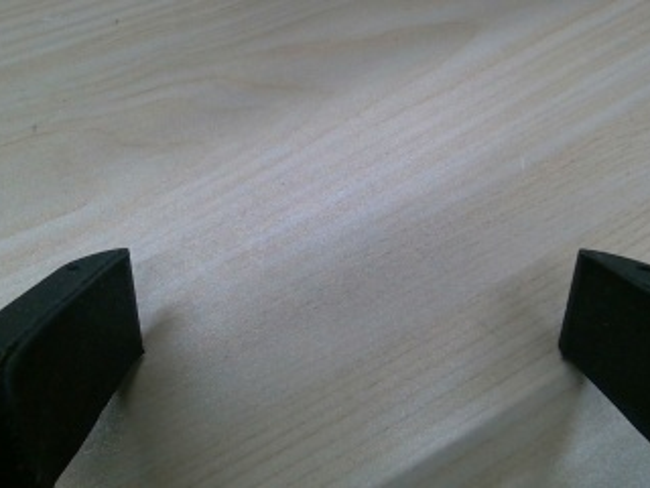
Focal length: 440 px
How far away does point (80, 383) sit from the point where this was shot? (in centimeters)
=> Somewhere near 6.7 cm.
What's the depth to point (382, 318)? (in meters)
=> The depth is 0.108 m.
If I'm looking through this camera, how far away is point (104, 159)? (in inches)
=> About 4.8 in from the camera.
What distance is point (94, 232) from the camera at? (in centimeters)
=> The camera is 11.4 cm from point (94, 232).
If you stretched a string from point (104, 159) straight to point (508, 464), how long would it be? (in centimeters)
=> Close to 12.8 cm.
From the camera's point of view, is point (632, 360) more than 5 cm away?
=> yes
